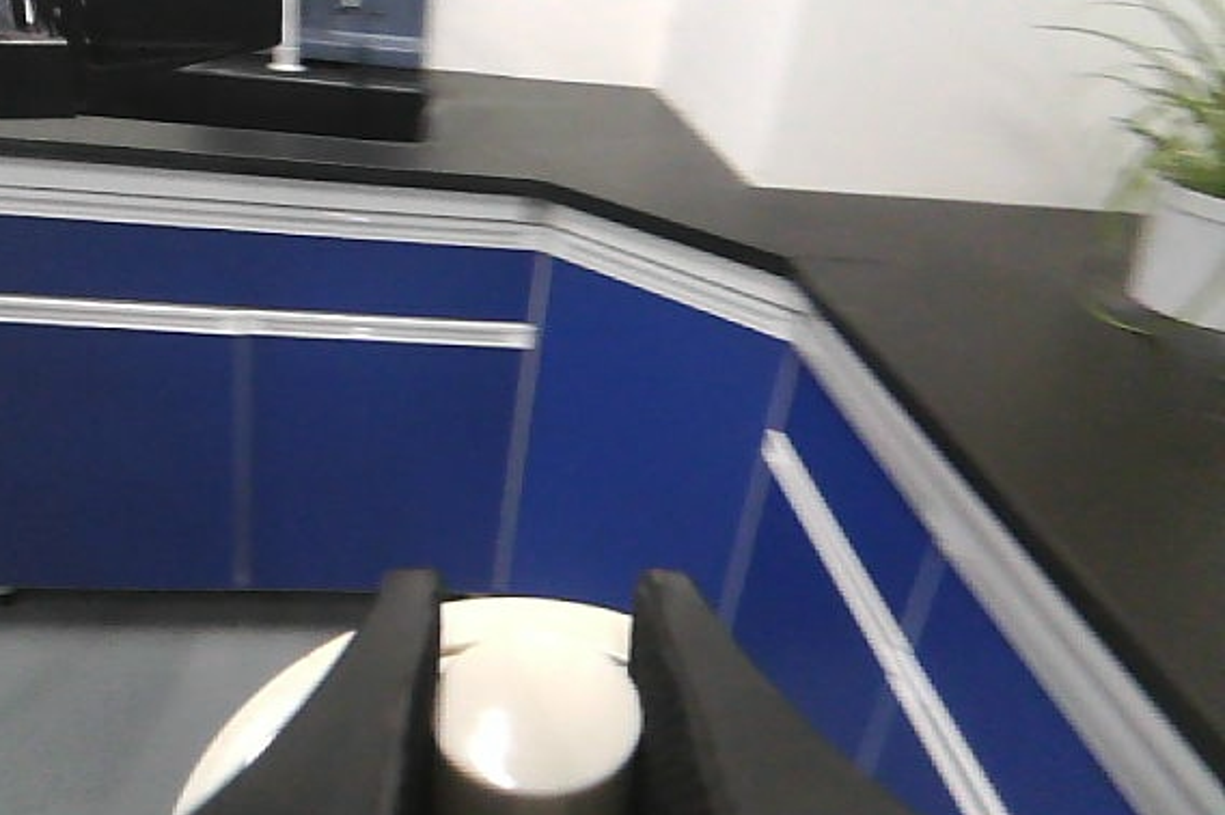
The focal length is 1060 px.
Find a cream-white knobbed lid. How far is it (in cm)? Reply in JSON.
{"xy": [538, 710], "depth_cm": 9.7}
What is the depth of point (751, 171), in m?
1.432
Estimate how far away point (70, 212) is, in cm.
131.4
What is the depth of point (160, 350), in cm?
141.6
